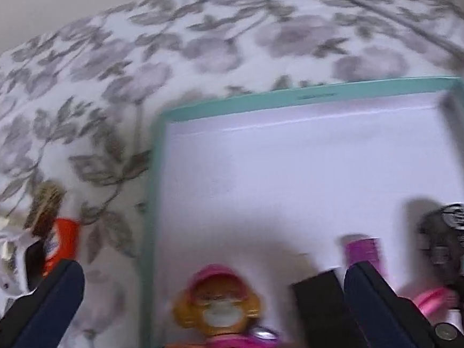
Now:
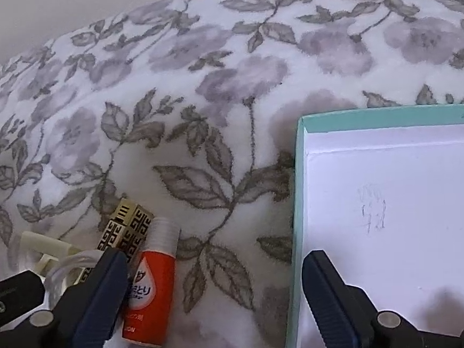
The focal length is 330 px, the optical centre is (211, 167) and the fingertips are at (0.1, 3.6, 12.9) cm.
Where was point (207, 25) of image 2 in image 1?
[117, 39]
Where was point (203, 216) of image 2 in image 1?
[101, 191]
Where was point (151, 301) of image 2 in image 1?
[58, 252]
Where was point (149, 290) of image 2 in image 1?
[57, 245]
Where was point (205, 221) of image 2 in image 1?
[102, 195]
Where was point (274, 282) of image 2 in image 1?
[147, 235]
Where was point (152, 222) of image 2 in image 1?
[63, 197]
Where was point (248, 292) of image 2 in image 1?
[131, 244]
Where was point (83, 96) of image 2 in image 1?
[21, 105]
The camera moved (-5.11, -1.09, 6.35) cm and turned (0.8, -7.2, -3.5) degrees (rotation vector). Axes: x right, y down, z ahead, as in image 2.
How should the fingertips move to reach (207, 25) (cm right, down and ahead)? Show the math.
In image 1: (117, 39)
Lens distortion: too large to triangulate
Estimated depth ≈ 29.1 cm
Right of the camera ≈ -0.4 cm
Down from the camera ≈ -13.3 cm
Offset = (right, down, depth) − fingertips = (-0.4, -13.3, 29.1) − (0.1, 3.6, 12.9) = (-0.5, -16.9, 16.2) cm
Between the fingers? no
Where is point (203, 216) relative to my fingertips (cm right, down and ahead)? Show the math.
In image 1: (101, 191)
Lens distortion: too large to triangulate
Estimated depth ≈ 19.4 cm
Right of the camera = (x − centre x) × depth / focal length = (203 − 211) × 19.4 / 330 = -0.5 cm
Down from the camera = (y − centre y) × depth / focal length = (216 − 167) × 19.4 / 330 = 2.9 cm
Offset = (right, down, depth) − fingertips = (-0.5, 2.9, 19.4) − (0.1, 3.6, 12.9) = (-0.6, -0.7, 6.5) cm
Between the fingers? no
